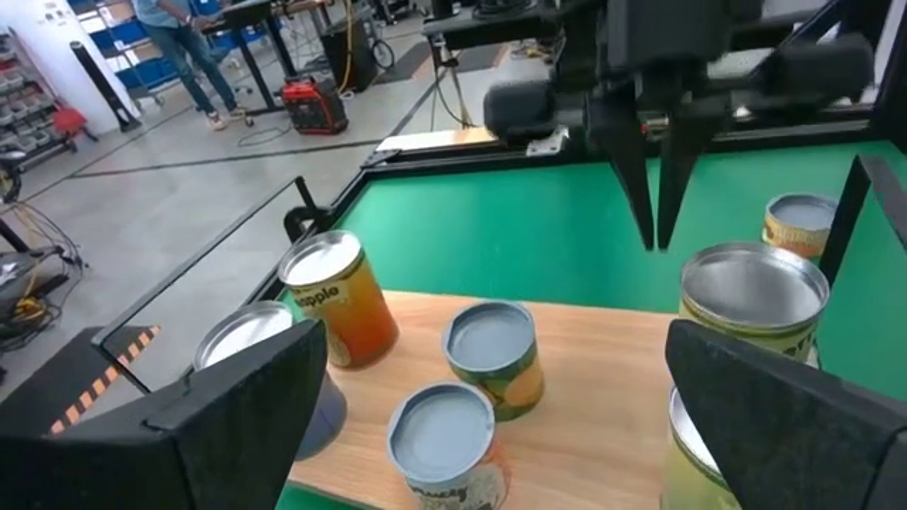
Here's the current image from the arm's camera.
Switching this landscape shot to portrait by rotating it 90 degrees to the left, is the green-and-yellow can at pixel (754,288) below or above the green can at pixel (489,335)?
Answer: above
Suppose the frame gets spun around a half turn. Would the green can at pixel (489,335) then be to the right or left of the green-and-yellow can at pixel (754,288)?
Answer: right
